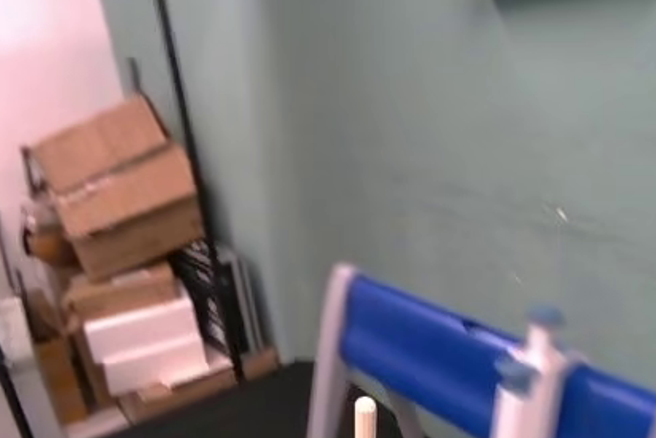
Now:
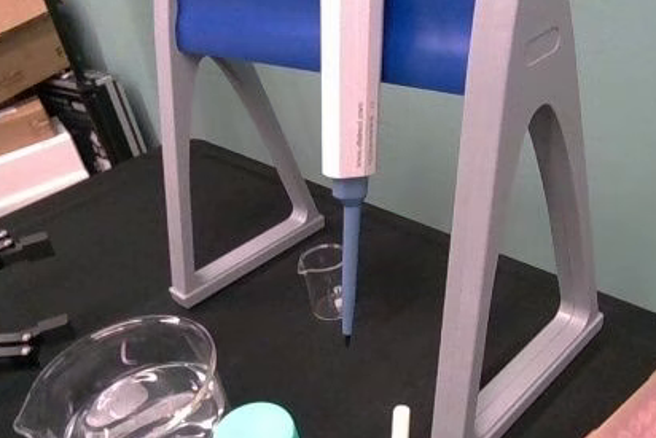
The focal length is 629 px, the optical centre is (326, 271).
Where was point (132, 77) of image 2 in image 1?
[256, 257]
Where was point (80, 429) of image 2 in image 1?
out of view
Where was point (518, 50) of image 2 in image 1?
out of view
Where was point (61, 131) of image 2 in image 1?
[184, 296]
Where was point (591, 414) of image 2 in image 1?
out of view
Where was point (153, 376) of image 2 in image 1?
out of view
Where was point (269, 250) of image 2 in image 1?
out of view
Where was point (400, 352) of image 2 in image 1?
out of view
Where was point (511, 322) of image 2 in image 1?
out of view
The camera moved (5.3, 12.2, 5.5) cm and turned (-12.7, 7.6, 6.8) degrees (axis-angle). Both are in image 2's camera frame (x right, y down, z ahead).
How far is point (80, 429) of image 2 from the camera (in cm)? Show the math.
Same point in image 1: out of view, so can't triangulate
Depth ~ 31.2 cm
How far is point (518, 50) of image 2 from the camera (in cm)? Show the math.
Same point in image 1: out of view, so can't triangulate
Depth ~ 26.2 cm
